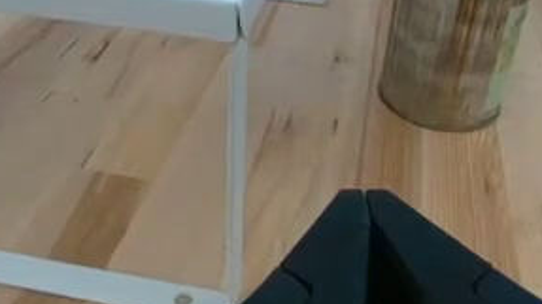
the point at [537, 255] depth from viewpoint = 30.3 centimetres
the point at [427, 303]–the point at [389, 152] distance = 30.2 centimetres
3D dist the point at [454, 110] to the point at [355, 65] = 9.6 centimetres
the point at [454, 110] or the point at [355, 65] in front = the point at [454, 110]
real distance the point at [299, 263] to the point at [537, 255] = 26.4 centimetres
the point at [389, 152] minus the point at [299, 263] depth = 28.8 centimetres
